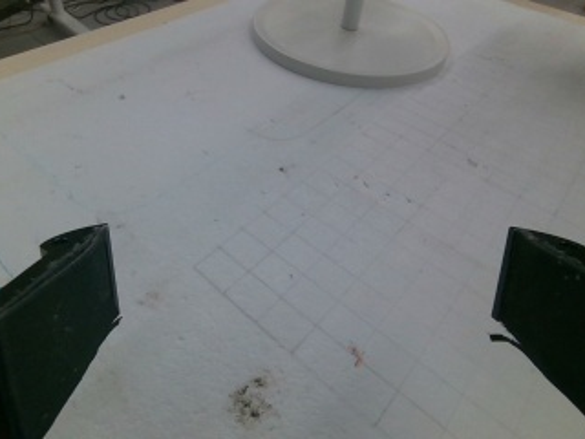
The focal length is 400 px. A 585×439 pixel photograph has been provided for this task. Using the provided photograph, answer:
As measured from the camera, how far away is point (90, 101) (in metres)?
0.313

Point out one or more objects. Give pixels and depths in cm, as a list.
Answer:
- dark stain [253, 403]: 17.5 cm

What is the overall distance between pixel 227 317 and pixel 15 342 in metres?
0.150

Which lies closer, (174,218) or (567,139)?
(174,218)

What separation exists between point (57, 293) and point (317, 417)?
14.3cm

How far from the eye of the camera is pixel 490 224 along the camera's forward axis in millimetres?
270

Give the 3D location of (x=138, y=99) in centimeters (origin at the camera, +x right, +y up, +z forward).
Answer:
(-12.9, 10.0, 32.1)

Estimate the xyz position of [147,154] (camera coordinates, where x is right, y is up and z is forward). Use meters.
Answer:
(-0.104, 0.046, 0.277)

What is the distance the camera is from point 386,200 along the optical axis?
0.274 metres

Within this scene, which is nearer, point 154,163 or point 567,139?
point 154,163

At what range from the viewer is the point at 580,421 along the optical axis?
190 mm

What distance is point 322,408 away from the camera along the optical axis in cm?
17.8

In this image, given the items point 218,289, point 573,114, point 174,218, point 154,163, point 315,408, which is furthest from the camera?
point 573,114

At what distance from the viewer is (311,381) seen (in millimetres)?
185

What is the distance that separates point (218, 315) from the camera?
0.662 ft

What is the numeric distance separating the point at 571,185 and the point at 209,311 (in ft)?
0.921

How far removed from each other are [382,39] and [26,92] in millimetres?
343

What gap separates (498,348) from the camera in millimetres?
209
